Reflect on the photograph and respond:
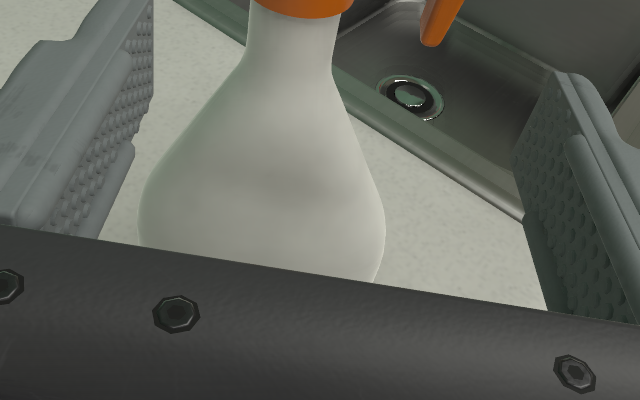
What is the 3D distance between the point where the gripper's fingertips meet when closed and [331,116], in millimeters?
50

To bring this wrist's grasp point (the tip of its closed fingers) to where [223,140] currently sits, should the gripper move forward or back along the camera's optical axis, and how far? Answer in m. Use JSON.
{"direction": "forward", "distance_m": 0.051}

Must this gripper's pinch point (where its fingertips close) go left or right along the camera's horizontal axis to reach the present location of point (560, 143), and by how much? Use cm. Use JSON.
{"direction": "right", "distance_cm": 4.7}

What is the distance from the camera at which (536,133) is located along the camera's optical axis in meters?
0.148

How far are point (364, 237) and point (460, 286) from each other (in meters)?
0.161

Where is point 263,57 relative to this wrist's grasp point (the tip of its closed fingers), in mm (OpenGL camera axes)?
(-24, 13, -31)

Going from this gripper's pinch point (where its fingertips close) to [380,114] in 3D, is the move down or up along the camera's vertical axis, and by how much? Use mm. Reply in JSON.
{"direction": "up", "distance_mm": 37}

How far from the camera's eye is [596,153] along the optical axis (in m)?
0.120

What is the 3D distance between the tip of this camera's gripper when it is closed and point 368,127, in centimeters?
31.0

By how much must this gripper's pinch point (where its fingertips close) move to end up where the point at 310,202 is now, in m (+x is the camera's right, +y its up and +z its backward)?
(-0.010, -0.030, -0.066)

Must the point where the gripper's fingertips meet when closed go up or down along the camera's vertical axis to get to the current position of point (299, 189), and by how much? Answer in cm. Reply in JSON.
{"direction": "down", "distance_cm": 2.6}

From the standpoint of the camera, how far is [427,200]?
1.371 feet

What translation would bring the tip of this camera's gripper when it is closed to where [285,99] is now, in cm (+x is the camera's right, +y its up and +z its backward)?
(-1.7, 0.2, -3.8)

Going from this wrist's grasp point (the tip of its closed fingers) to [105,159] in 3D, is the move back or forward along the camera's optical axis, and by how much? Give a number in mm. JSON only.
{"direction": "back", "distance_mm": 30}

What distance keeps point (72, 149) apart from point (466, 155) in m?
0.387

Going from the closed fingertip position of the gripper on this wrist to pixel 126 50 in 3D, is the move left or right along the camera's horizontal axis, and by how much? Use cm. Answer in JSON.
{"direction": "left", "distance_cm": 4.6}

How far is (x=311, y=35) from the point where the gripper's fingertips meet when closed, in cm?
3.1

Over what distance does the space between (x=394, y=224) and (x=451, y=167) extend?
72mm

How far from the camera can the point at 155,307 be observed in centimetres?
6.2

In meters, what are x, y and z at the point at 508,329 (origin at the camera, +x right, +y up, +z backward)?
(0.021, -0.015, -0.069)
